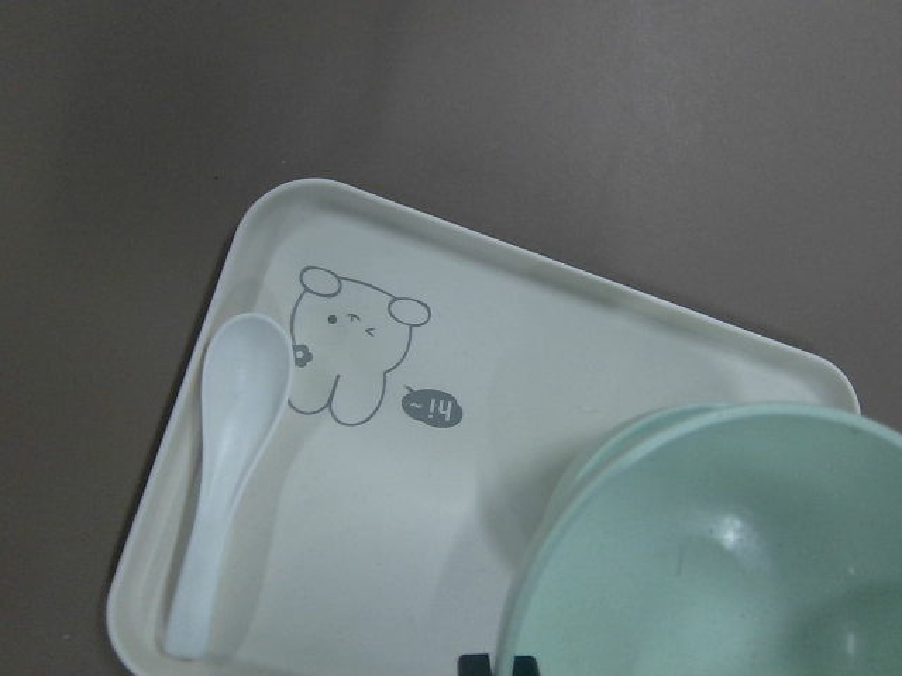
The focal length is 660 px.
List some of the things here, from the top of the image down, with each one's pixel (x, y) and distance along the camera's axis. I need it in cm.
1. white spoon: [247, 369], 26.5 cm
2. white tray: [455, 373], 29.5 cm

